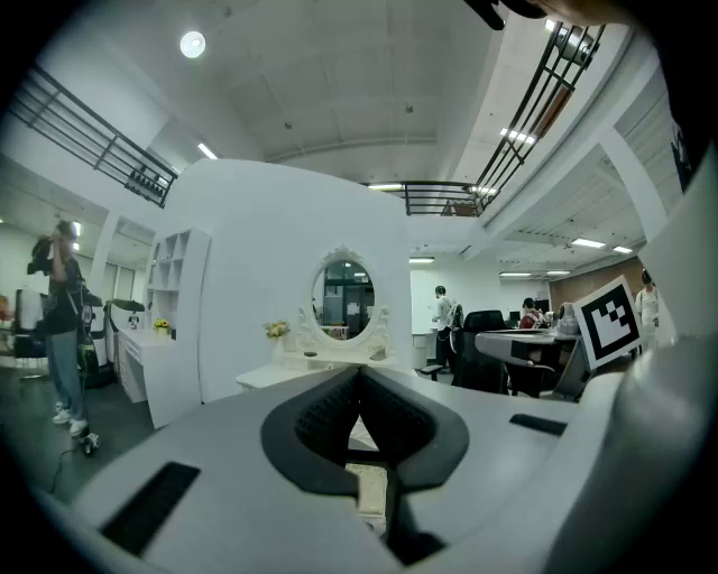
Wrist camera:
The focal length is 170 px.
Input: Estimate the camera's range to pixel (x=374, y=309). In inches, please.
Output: ~45 in
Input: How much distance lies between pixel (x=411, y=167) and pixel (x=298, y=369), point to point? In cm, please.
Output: ~667 cm
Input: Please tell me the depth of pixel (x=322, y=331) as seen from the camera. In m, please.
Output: ~1.18 m
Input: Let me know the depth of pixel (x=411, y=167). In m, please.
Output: ~5.18 m
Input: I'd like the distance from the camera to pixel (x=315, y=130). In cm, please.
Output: ~381 cm
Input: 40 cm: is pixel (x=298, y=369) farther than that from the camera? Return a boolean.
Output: true
